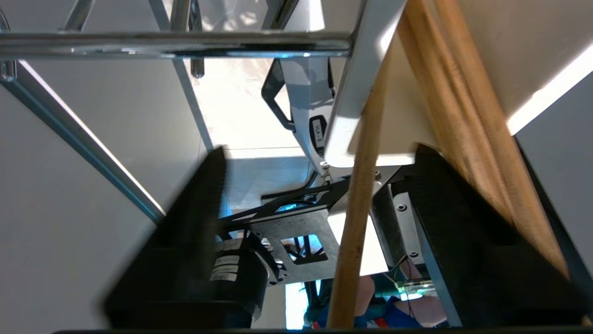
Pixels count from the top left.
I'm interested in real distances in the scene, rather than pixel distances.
The distance separating the spot at [240, 220] and the spot at [295, 241] is roughly 81 millimetres.
The spot at [380, 197] and the spot at [413, 253] are 102 millimetres apart.
As far as I can tell, the spot at [295, 241] is 410 millimetres from the camera.
